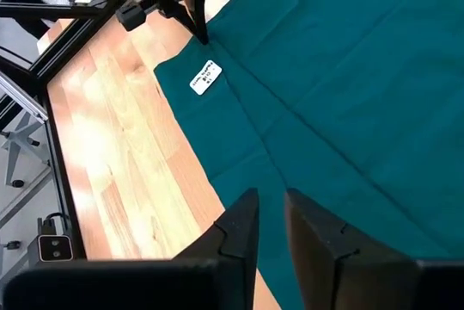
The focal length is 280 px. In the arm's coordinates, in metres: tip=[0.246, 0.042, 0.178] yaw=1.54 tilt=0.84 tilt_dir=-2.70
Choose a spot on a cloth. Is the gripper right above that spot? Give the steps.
Cloth: pixel (358, 110)
Where the gripper would land: (347, 235)
Offset right in the image ≈ 0.027 m
Offset up in the image ≈ 0.130 m
Image right, in the arm's axes = (cos(yaw), sin(yaw)) = (cos(1.54), sin(1.54)) = (0.031, 1.000)
Image up, in the arm's axes = (-sin(yaw), cos(yaw)) = (-1.000, 0.031)
Move = offset right × image right + offset up × image up = 0.027 × (0.031, 1.000) + 0.130 × (-1.000, 0.031) = (-0.129, 0.031) m
Target = tip + move = (0.246, 0.042) + (-0.129, 0.031) = (0.117, 0.073) m
Distance to move = √((-0.129)² + 0.031²) = 0.133 m
Lined up (within 0.02 m)? 0.133 ≥ 0.02, so no
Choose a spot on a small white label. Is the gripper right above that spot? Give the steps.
Small white label: pixel (204, 78)
Where the gripper would land: (347, 235)
Offset right in the image ≈ -0.179 m
Offset up in the image ≈ 0.232 m
Image right, in the arm's axes = (cos(yaw), sin(yaw)) = (cos(1.54), sin(1.54)) = (0.031, 1.000)
Image up, in the arm's axes = (-sin(yaw), cos(yaw)) = (-1.000, 0.031)
Move = offset right × image right + offset up × image up = -0.179 × (0.031, 1.000) + 0.232 × (-1.000, 0.031) = (-0.238, -0.172) m
Target = tip + move = (0.246, 0.042) + (-0.238, -0.172) = (0.008, -0.130) m
Distance to move = √((-0.238)² + (-0.172)²) = 0.294 m
Lined up (within 0.02 m)? 0.294 ≥ 0.02, so no
